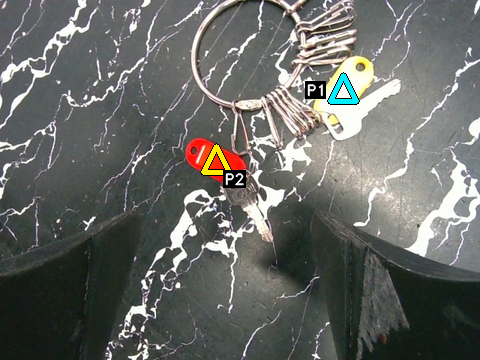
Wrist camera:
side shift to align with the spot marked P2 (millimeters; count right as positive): -8
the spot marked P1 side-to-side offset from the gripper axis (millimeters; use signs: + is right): 77
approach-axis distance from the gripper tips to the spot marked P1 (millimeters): 86
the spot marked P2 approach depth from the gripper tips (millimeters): 65
